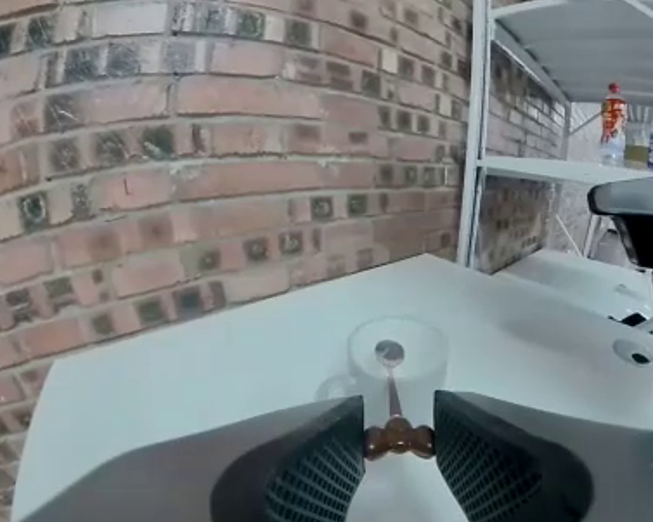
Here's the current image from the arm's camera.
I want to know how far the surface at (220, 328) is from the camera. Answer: 416 mm
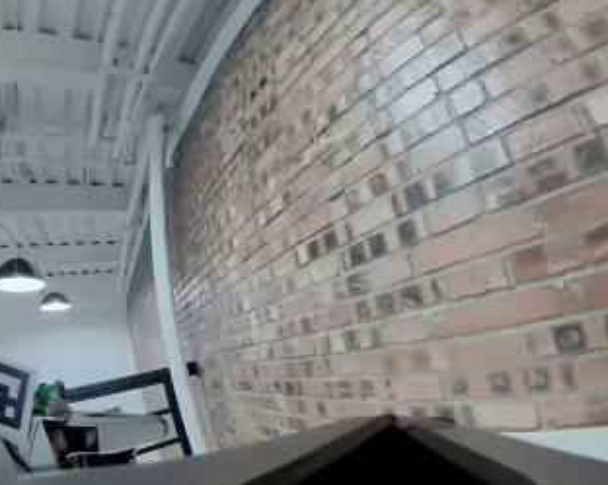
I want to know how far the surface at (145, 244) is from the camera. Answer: 3080 mm
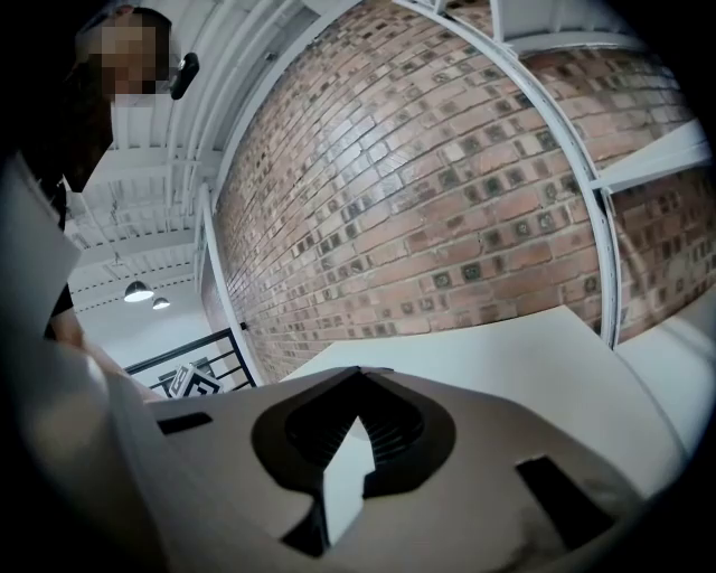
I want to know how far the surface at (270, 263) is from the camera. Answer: 955 mm
